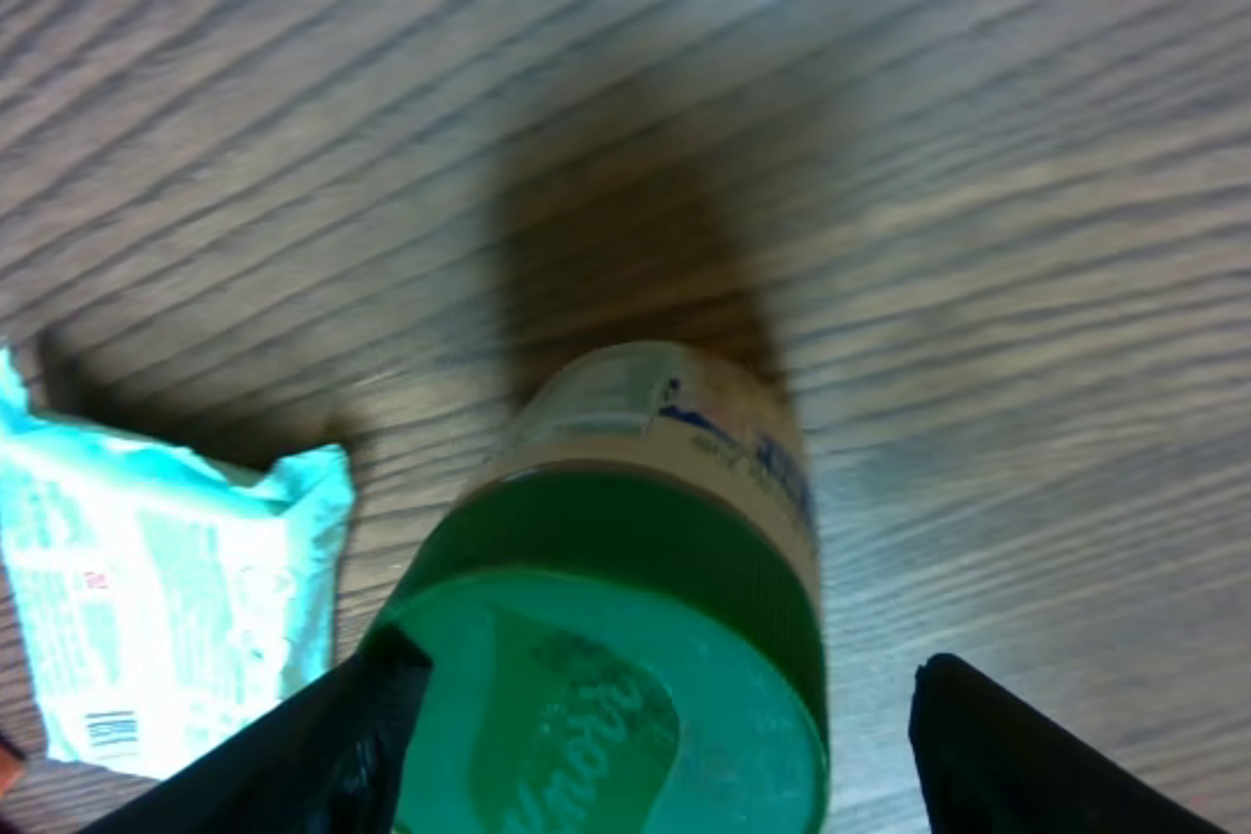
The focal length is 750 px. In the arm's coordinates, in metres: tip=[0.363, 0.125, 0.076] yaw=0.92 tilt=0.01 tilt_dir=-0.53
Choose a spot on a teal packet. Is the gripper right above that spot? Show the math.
Teal packet: at (170, 547)
Going straight down, the gripper lands at: (663, 689)
Error right in the picture ≈ -0.103 m
Error up in the picture ≈ -0.020 m (as if seen from straight overhead; perspective puts the point's pixel above the landing spot)
Picture right, in the arm's axes = (cos(yaw), sin(yaw)) = (cos(0.92), sin(0.92)) = (0.606, 0.796)
Picture up, in the arm's axes = (-sin(yaw), cos(yaw)) = (-0.796, 0.606)
Move = error right * picture right + error up * picture up = -0.103 * (0.606, 0.796) + (-0.020) * (-0.796, 0.606) = (-0.046, -0.094) m
Target = tip + move = (0.363, 0.125) + (-0.046, -0.094) = (0.317, 0.031) m
Distance to move = sqrt((-0.046)^2 + (-0.094)^2) = 0.105 m
Lined up (within 0.02 m)? 0.105 >= 0.02, so no
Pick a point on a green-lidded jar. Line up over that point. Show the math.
Green-lidded jar: at (608, 598)
Going straight down, the gripper lands at: (663, 689)
Error right in the picture ≈ -0.007 m
Error up in the picture ≈ 0.017 m
Picture right, in the arm's axes = (cos(yaw), sin(yaw)) = (cos(0.92), sin(0.92)) = (0.606, 0.796)
Picture up, in the arm's axes = (-sin(yaw), cos(yaw)) = (-0.796, 0.606)
Move = error right * picture right + error up * picture up = -0.007 * (0.606, 0.796) + 0.017 * (-0.796, 0.606) = (-0.018, 0.005) m
Target = tip + move = (0.363, 0.125) + (-0.018, 0.005) = (0.345, 0.130) m
Distance to move = sqrt((-0.018)^2 + 0.005^2) = 0.019 m
Already lined up (within 0.02 m)? 0.019 < 0.02, so yes
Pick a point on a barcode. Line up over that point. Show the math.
Barcode: at (107, 726)
Going straight down, the gripper lands at: (663, 689)
Error right in the picture ≈ -0.144 m
Error up in the picture ≈ -0.083 m
Picture right, in the arm's axes = (cos(yaw), sin(yaw)) = (cos(0.92), sin(0.92)) = (0.606, 0.796)
Picture up, in the arm's axes = (-sin(yaw), cos(yaw)) = (-0.796, 0.606)
Move = error right * picture right + error up * picture up = -0.144 * (0.606, 0.796) + (-0.083) * (-0.796, 0.606) = (-0.021, -0.165) m
Target = tip + move = (0.363, 0.125) + (-0.021, -0.165) = (0.342, -0.040) m
Distance to move = sqrt((-0.021)^2 + (-0.165)^2) = 0.166 m
Already lined up (within 0.02 m)? 0.166 >= 0.02, so no
